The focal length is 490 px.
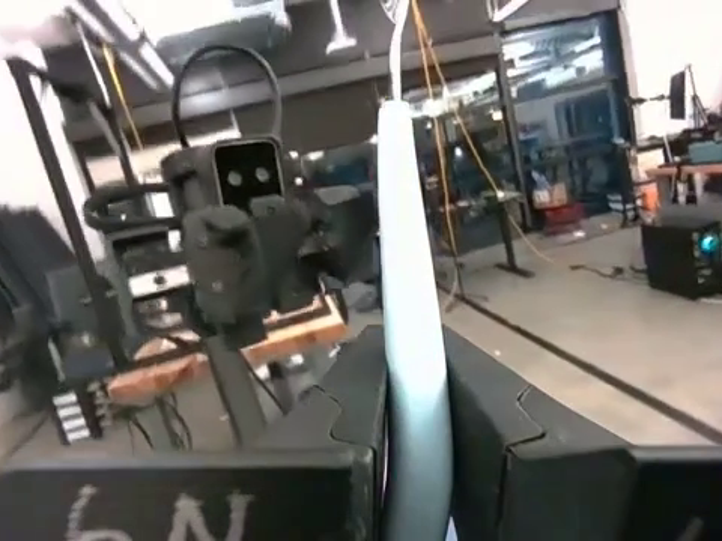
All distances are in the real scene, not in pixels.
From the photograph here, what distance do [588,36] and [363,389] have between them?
6.283 meters

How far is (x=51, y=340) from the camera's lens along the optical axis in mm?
1763

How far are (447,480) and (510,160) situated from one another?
5643mm

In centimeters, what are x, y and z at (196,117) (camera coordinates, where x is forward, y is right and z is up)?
(503.8, -168.8, 157.1)

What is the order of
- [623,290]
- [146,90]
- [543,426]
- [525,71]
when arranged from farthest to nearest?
[525,71] > [146,90] > [623,290] > [543,426]

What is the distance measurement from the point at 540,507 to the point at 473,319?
3806mm

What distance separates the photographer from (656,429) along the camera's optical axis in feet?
6.470

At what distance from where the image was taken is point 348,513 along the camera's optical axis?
3.5cm

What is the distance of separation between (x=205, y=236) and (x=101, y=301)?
5.430ft

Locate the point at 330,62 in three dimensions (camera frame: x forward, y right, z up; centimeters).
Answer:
(503.6, -31.4, 215.4)

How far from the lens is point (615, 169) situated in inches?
217.03

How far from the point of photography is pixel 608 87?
5.358 metres

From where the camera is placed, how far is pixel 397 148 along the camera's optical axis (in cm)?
12.1

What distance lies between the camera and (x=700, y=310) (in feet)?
9.489

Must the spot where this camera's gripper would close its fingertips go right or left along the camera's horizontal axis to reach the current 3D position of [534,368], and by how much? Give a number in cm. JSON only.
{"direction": "right", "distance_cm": 96.9}

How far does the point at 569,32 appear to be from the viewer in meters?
5.205

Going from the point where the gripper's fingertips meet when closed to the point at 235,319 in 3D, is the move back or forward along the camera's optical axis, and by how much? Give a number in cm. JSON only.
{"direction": "forward", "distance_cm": 14.2}

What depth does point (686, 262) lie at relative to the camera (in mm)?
3068

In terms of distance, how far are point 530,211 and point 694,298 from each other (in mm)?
2658

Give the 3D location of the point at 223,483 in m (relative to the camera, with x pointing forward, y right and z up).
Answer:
(0.034, -0.009, -0.015)

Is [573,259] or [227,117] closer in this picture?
[573,259]

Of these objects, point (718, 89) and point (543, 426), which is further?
point (718, 89)

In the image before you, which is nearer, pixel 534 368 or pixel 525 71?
pixel 534 368

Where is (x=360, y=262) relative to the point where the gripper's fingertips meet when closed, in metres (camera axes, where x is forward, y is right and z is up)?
(0.168, -0.013, 0.022)

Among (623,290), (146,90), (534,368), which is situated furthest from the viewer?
(146,90)

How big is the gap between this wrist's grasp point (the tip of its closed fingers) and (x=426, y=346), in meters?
0.023

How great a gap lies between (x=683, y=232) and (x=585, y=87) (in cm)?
293.8
